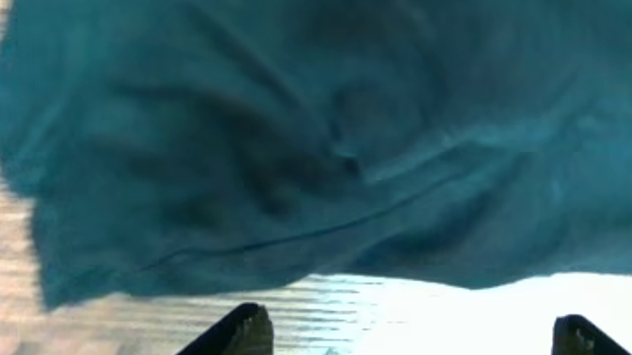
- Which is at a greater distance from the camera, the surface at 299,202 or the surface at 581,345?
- The surface at 299,202.
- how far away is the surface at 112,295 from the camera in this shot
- 19.2 cm.
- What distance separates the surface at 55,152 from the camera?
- 17.9 cm.
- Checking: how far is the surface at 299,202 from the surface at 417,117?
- 4.3 cm.
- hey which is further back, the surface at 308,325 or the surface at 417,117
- The surface at 308,325.
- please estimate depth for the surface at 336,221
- 17.3 cm.
